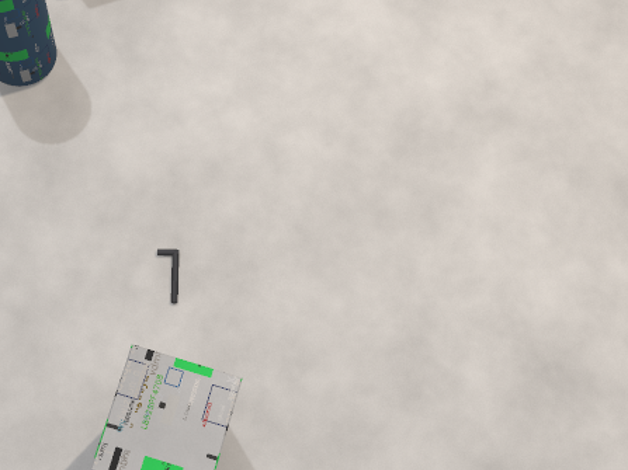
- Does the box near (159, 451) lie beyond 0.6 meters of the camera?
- no
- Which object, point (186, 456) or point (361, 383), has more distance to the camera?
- point (361, 383)
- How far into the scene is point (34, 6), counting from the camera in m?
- about 0.582 meters
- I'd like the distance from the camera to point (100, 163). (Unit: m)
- about 0.653 meters
